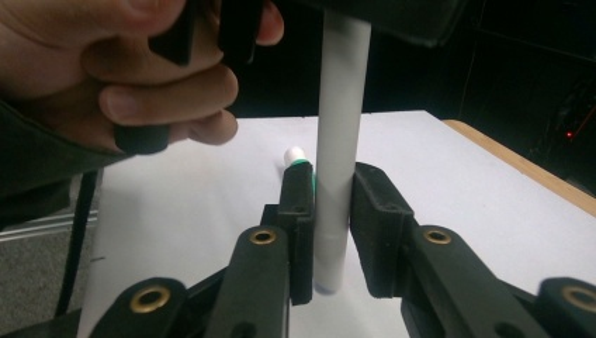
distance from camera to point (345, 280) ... 0.23 metres
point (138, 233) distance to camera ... 0.23 metres
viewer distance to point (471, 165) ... 0.42 metres
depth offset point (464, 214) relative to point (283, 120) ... -0.12 metres
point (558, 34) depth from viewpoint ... 1.15 metres
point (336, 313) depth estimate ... 0.20 metres
